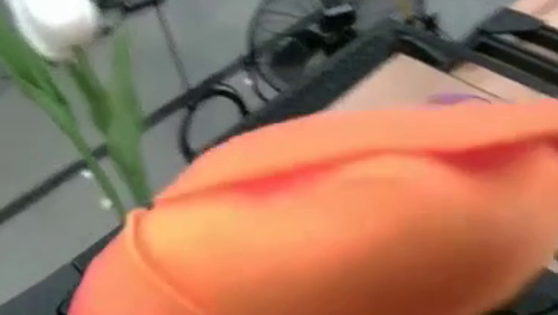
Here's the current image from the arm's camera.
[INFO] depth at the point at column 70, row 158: 184.1 centimeters
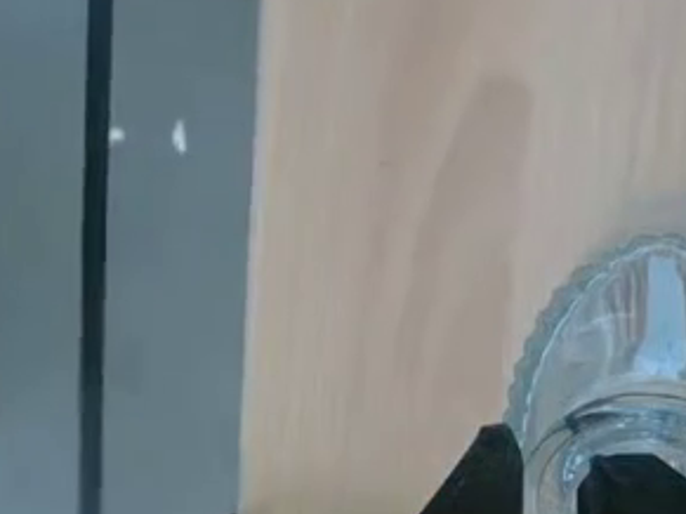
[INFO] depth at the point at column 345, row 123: 24.2 centimeters
